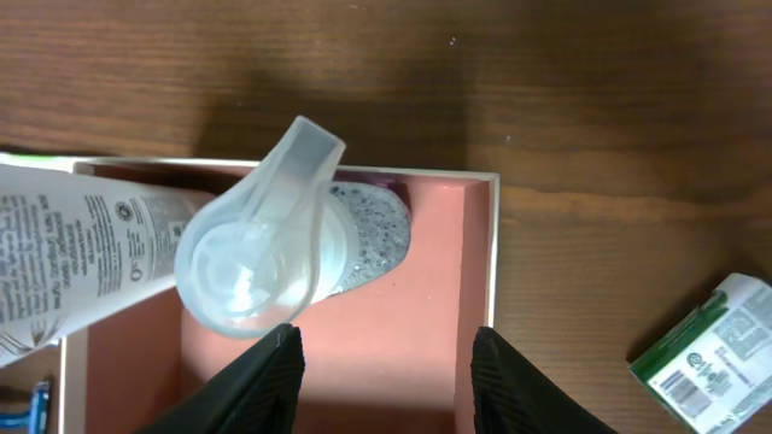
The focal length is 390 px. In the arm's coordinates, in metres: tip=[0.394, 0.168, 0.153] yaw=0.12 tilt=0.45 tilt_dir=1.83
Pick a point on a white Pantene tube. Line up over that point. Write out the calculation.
White Pantene tube: pixel (92, 228)
Spot straight below the gripper: (400, 273)
Offset right in the picture ≈ -0.105 m
Offset up in the picture ≈ 0.031 m
Picture right, in the arm's axes = (cos(yaw), sin(yaw)) = (cos(0.12), sin(0.12)) = (0.993, 0.120)
Picture up, in the arm's axes = (-sin(yaw), cos(yaw)) = (-0.120, 0.993)
Move = offset right × picture right + offset up × picture up = -0.105 × (0.993, 0.120) + 0.031 × (-0.120, 0.993) = (-0.108, 0.018) m
Goal = tip + move = (0.394, 0.168) + (-0.108, 0.018) = (0.286, 0.186) m
Distance to move = √((-0.108)² + 0.018²) = 0.109 m
Lined up to begin with (within 0.02 m)? 0.109 ≥ 0.02, so no
